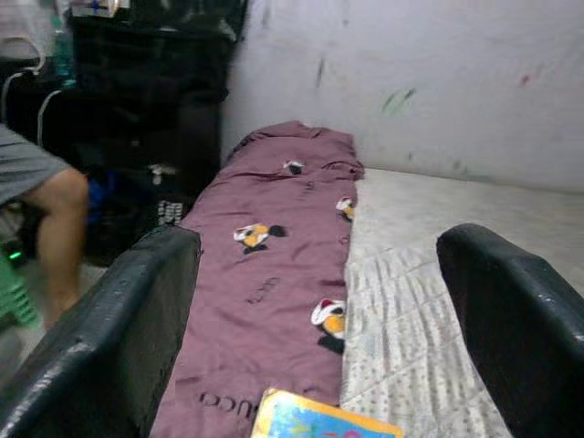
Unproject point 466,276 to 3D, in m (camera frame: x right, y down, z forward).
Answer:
(0.042, 0.015, 0.089)

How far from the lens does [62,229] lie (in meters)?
0.97

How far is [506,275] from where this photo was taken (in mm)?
72

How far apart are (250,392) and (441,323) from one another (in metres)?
0.39

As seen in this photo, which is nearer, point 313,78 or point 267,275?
point 267,275

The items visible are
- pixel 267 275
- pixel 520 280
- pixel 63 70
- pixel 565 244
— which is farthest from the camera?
pixel 63 70

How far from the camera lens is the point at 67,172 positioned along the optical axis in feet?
3.11

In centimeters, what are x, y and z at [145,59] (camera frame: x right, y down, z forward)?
(-41.4, -44.2, 104.4)

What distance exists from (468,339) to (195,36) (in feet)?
3.71

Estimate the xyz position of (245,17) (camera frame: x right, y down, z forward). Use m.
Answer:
(-0.169, -0.713, 1.328)

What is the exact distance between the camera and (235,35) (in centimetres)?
132.5

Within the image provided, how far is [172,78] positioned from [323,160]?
1.774 ft

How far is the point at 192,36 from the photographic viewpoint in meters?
1.03

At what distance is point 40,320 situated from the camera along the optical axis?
110.9cm

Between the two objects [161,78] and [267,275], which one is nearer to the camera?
[267,275]

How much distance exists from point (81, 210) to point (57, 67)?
2.142 ft

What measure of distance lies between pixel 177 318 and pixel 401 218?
3.420 ft

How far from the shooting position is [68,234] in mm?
977

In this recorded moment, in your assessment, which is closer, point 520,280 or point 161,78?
point 520,280

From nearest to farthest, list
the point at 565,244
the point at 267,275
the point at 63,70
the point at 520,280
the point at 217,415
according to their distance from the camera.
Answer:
the point at 520,280
the point at 217,415
the point at 267,275
the point at 565,244
the point at 63,70

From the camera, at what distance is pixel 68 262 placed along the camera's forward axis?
1.00 metres

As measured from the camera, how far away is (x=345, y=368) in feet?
1.88

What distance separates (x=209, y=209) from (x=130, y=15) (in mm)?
906
